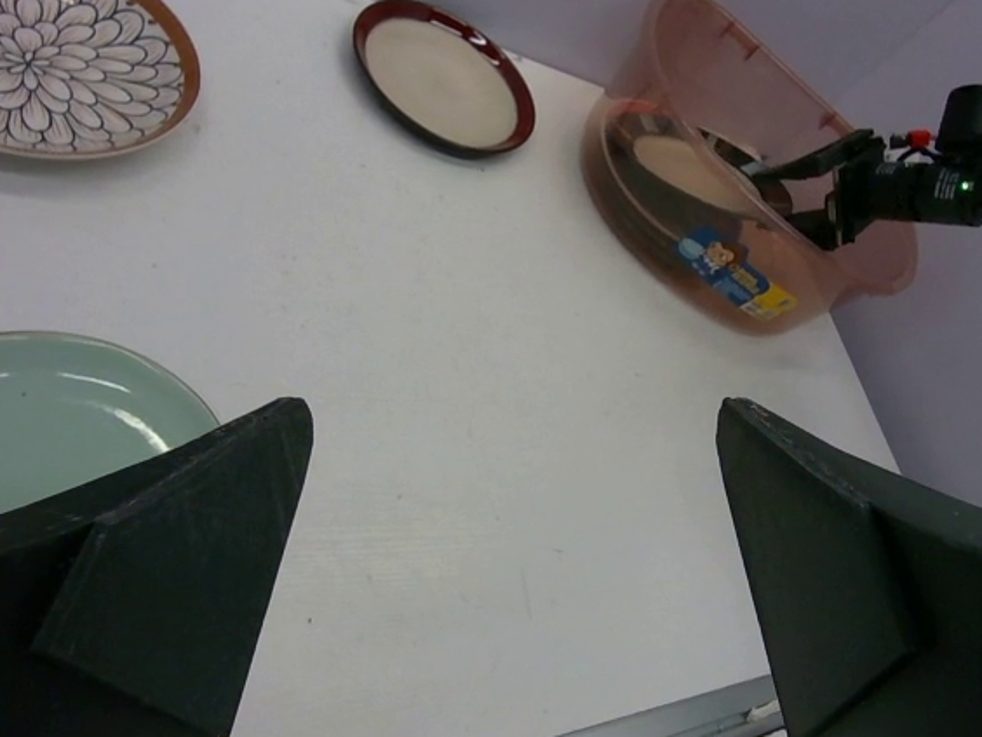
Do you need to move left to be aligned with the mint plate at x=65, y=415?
yes

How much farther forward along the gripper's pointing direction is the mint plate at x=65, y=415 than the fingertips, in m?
0.116

